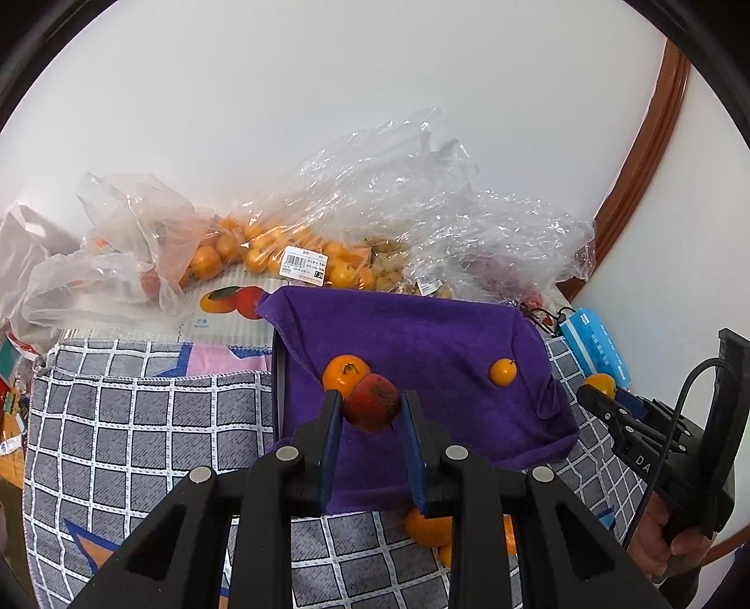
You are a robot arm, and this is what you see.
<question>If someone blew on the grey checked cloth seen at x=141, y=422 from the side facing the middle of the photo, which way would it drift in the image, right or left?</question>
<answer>left</answer>
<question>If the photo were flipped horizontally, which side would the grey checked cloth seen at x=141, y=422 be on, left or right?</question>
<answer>right</answer>
